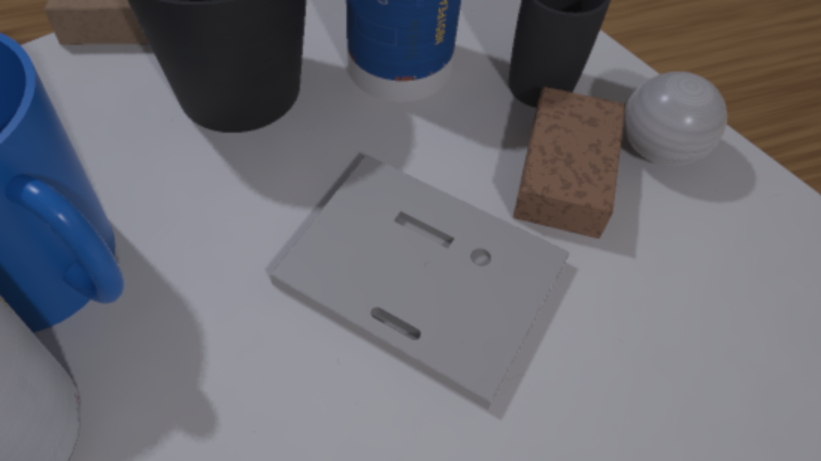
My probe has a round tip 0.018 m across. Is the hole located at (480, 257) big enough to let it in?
No

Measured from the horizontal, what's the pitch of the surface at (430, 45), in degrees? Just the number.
90

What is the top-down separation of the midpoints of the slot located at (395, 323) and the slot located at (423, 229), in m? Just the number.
0.046

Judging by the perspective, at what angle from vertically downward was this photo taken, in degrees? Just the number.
33

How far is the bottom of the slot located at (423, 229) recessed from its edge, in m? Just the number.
0.005

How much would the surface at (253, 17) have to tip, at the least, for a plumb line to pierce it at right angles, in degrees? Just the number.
83

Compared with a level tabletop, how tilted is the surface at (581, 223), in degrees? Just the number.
90

